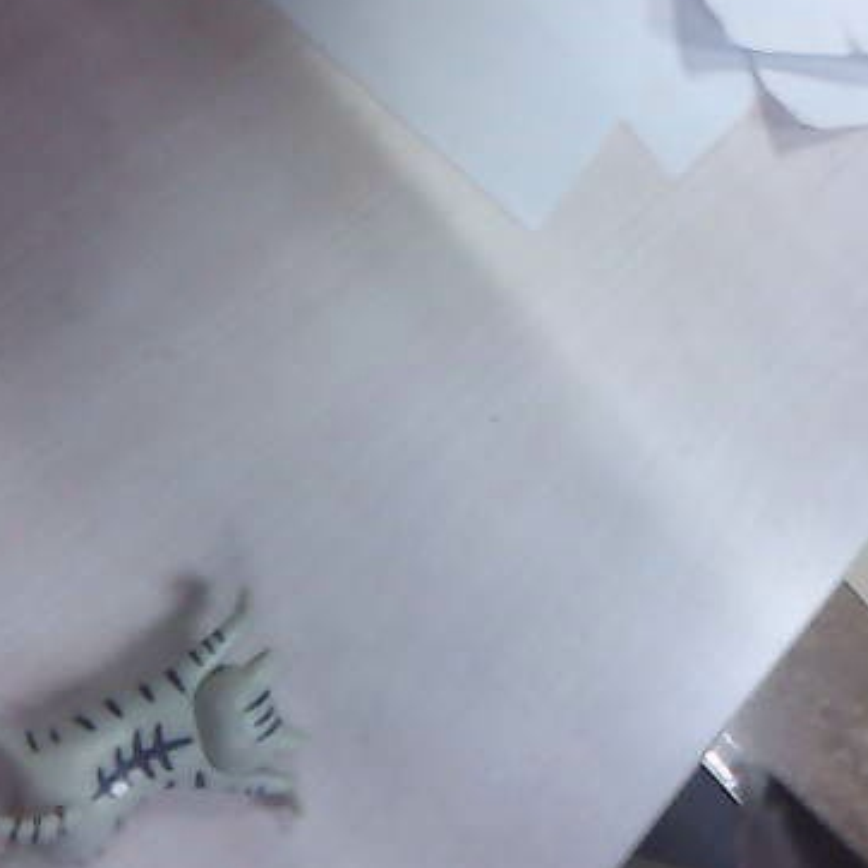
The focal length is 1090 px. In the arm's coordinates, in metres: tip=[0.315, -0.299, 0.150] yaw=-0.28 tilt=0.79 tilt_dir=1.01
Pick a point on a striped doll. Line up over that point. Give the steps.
Striped doll: at (133, 744)
Going straight down, the gripper lands at: (211, 738)
Gap right in the picture ≈ -0.013 m
Gap up in the picture ≈ -0.001 m
Picture right, in the arm's axes = (cos(yaw), sin(yaw)) = (cos(-0.28), sin(-0.28)) = (0.961, -0.276)
Picture up, in the arm's axes = (-sin(yaw), cos(yaw)) = (0.276, 0.961)
Move = gap right * picture right + gap up * picture up = -0.013 * (0.961, -0.276) + (-0.001) * (0.276, 0.961) = (-0.013, 0.003) m
New position = tip + move = (0.315, -0.299) + (-0.013, 0.003) = (0.302, -0.296) m
Length of the move = sqrt((-0.013)^2 + 0.003^2) = 0.013 m
Already lined up (within 0.02 m)? 0.013 < 0.02, so yes
